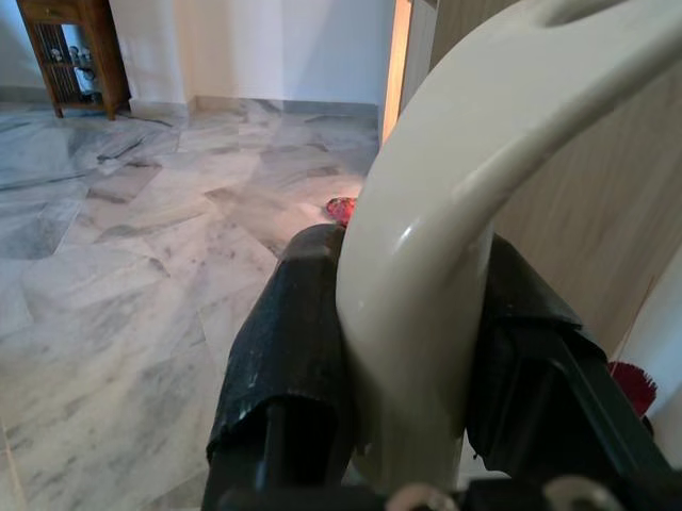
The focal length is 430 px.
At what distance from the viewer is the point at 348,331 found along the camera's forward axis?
0.061 meters

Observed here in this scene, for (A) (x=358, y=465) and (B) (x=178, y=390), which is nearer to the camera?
(A) (x=358, y=465)

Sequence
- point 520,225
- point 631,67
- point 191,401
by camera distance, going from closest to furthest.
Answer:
1. point 631,67
2. point 520,225
3. point 191,401

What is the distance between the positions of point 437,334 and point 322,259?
0.023 meters

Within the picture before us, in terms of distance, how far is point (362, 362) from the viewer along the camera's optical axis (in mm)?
60

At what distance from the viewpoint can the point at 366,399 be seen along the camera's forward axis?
0.060 metres

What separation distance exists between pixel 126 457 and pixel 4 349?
19.10 inches

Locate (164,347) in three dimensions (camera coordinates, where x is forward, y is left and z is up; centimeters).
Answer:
(109.0, 45.5, -24.7)

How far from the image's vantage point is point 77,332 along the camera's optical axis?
111.5 centimetres

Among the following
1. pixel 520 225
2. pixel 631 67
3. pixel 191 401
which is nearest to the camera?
pixel 631 67

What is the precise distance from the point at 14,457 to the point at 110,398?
0.185 meters

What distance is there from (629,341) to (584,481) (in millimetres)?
972

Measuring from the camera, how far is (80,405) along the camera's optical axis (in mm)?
947

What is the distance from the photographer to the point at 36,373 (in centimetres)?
100.9

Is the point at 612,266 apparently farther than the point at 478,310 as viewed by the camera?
Yes

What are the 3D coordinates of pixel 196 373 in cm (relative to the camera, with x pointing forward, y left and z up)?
(103.0, 35.3, -29.4)

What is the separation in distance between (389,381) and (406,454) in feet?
0.048

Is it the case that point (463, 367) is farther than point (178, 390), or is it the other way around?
point (178, 390)

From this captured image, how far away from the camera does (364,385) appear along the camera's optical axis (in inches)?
2.37

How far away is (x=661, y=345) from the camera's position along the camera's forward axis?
0.811 m

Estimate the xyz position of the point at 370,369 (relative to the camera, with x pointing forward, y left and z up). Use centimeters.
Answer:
(6.0, -0.4, -1.7)

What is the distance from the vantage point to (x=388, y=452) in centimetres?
6.5

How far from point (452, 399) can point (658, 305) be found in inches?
37.79
